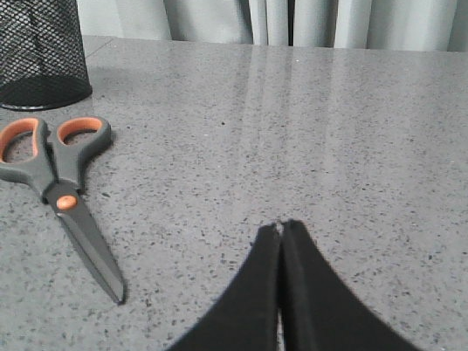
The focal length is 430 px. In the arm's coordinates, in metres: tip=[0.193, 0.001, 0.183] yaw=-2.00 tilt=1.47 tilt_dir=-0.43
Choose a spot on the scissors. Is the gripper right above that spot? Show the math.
Scissors: at (55, 178)
Spot straight below the gripper: below the picture
Error right in the picture ≈ -0.138 m
Error up in the picture ≈ 0.137 m
Picture right, in the arm's axes = (cos(yaw), sin(yaw)) = (cos(-2.00), sin(-2.00)) = (-0.416, -0.909)
Picture up, in the arm's axes = (-sin(yaw), cos(yaw)) = (0.909, -0.416)
Move = error right × picture right + error up × picture up = -0.138 × (-0.416, -0.909) + 0.137 × (0.909, -0.416) = (0.182, 0.068) m
Target = tip + move = (0.193, 0.001) + (0.182, 0.068) = (0.375, 0.069) m
Distance to move = √(0.182² + 0.068²) = 0.194 m
Lined up (within 0.02 m)? 0.194 ≥ 0.02, so no
